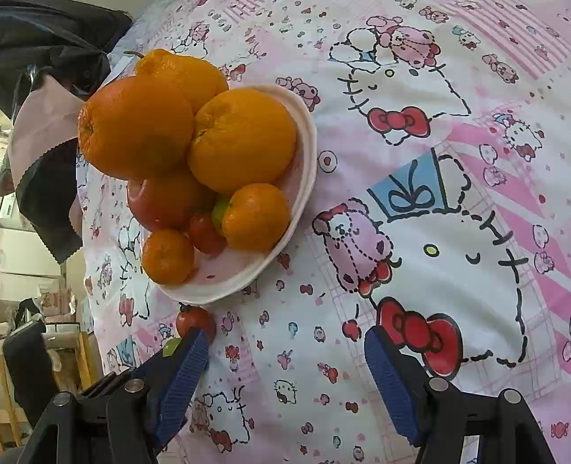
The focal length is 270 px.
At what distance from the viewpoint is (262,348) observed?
0.18 meters

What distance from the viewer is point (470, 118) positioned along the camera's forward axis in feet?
0.45

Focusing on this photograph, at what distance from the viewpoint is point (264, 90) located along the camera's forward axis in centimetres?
21.6

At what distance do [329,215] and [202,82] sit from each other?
14.7 centimetres

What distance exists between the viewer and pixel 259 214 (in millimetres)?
157

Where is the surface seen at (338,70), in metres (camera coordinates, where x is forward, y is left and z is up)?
(0.202, -0.044, 0.139)

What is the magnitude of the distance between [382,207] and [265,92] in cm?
13.9

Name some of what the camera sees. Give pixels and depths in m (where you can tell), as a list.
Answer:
- green tomato (172, 346)
- plate (306, 151): 0.179 m
- black bag (30, 39)

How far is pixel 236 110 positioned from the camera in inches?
6.44

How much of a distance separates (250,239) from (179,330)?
104 mm

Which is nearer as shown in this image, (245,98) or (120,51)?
(245,98)

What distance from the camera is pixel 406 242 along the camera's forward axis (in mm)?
148

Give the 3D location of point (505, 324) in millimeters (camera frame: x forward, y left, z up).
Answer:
(103, -115, -44)

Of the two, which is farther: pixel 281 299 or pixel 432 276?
pixel 281 299

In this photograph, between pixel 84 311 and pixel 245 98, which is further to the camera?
pixel 84 311

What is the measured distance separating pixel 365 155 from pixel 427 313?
108 millimetres

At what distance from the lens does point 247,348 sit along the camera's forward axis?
0.614ft

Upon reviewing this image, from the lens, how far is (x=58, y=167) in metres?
0.40
